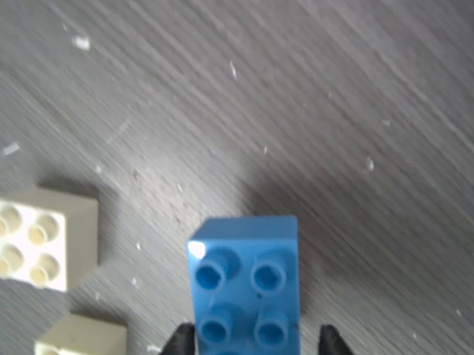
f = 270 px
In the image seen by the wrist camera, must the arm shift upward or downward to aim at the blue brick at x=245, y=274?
Up
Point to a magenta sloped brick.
I can't find the magenta sloped brick in this picture.
